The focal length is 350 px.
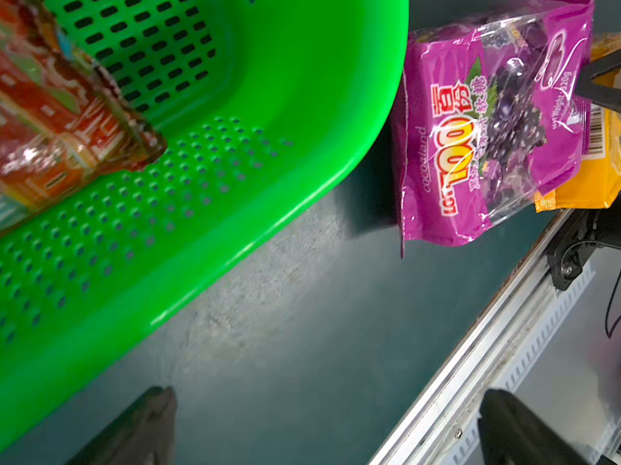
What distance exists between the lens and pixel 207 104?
183 mm

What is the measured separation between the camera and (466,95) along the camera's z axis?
0.21m

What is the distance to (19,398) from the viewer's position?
98 mm

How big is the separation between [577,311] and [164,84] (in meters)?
0.55

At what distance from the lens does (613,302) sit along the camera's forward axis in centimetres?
52.2

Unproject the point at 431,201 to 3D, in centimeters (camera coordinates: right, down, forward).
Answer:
(8.1, -2.0, 23.0)

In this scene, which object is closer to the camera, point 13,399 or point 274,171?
point 13,399

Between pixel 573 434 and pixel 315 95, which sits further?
pixel 573 434

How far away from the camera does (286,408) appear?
26.3cm

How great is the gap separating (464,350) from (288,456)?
198 millimetres

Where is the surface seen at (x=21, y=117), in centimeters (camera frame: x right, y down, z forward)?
(-9.1, -3.4, 11.4)

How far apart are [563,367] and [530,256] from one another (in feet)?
0.69

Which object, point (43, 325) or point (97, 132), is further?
point (97, 132)

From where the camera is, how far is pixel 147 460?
0.09 meters

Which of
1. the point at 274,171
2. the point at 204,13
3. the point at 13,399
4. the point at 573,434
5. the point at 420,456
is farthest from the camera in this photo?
the point at 573,434

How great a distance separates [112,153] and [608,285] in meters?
0.64

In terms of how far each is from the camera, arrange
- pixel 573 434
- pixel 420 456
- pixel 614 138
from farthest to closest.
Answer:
pixel 573 434, pixel 420 456, pixel 614 138

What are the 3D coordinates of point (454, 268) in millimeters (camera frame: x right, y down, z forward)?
(134, 30, 322)

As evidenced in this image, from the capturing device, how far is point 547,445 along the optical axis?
7.1 cm

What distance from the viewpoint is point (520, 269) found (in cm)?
37.9

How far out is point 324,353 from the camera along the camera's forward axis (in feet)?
0.88

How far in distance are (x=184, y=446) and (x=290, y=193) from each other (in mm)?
190

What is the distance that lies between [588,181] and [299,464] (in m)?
0.33
